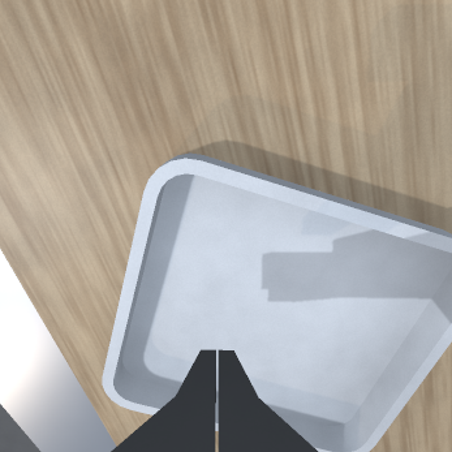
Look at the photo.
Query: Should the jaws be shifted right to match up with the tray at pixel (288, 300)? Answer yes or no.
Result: yes
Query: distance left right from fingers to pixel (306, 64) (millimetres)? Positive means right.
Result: 34
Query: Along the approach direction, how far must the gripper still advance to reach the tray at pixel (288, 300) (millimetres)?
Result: 37
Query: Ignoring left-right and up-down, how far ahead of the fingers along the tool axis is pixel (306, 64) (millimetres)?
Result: 36
